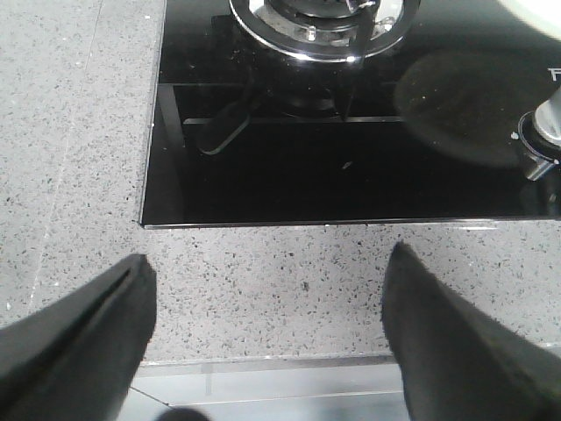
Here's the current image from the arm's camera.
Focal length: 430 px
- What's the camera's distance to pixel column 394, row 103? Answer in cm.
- approximately 35.5 cm
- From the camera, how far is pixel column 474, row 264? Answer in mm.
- approximately 288 mm
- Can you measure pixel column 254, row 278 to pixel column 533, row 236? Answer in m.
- approximately 0.195 m
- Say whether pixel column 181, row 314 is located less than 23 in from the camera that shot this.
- yes
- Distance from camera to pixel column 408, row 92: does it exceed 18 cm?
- yes
